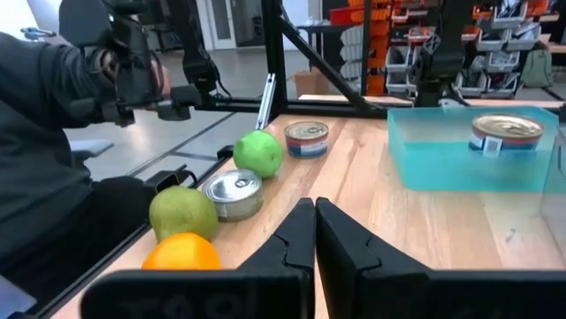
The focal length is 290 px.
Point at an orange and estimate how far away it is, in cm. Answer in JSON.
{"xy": [183, 252], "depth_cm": 25.4}
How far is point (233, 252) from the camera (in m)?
0.342
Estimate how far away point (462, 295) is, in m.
0.035
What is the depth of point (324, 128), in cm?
56.2
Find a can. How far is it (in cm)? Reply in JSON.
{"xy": [305, 133], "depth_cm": 54.1}
